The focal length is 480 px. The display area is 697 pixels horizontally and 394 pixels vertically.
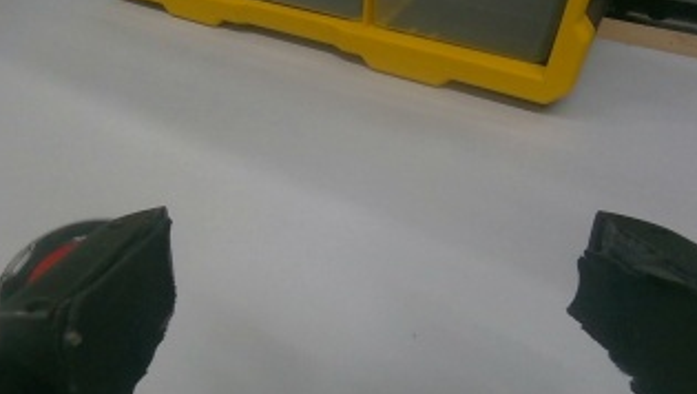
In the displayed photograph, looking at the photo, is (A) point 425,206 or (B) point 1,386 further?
(A) point 425,206

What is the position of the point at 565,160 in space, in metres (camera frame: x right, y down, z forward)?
(0.119, -0.020, 0.270)

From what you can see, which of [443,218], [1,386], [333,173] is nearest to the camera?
[1,386]

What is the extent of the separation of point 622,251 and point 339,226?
0.513 feet

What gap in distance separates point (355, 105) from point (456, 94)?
0.07m

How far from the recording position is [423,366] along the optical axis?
7.03 inches

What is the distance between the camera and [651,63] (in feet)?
1.16

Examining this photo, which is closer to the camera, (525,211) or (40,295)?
(40,295)

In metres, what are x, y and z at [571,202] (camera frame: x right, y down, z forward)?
(0.112, 0.003, 0.246)

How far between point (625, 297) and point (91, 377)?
0.08 m

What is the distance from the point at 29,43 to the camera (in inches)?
14.42

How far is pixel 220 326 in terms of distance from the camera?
0.19 metres

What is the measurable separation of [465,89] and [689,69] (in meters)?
0.16

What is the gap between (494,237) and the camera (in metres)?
0.23

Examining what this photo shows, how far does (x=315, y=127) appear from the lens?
29.0 centimetres

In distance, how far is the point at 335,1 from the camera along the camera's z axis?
1.098ft

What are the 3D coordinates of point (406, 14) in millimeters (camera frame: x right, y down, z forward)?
(37, -118, 314)

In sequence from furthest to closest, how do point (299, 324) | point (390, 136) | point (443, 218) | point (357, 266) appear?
point (390, 136) → point (443, 218) → point (357, 266) → point (299, 324)

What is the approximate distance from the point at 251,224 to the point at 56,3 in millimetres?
349

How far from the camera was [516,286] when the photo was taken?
207 mm

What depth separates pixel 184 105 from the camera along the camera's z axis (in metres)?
0.30

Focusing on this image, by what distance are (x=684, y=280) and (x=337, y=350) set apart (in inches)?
5.18
